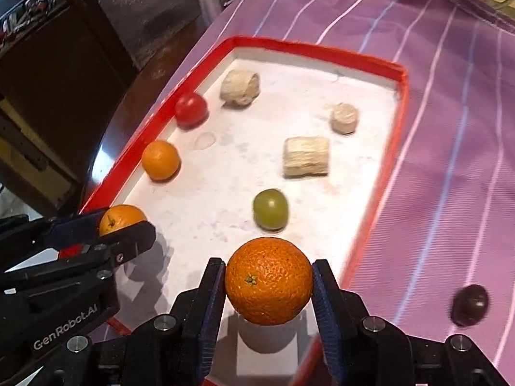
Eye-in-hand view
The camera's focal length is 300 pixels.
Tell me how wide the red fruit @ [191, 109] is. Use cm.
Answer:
3.2 centimetres
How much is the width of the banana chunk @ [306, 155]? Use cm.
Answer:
3.3 centimetres
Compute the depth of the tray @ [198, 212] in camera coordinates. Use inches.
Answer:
8.9 inches
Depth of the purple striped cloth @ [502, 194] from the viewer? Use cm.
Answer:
18.5 centimetres
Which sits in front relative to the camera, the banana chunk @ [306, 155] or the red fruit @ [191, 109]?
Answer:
The banana chunk
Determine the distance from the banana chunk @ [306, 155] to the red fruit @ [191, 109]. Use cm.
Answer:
12.1 centimetres
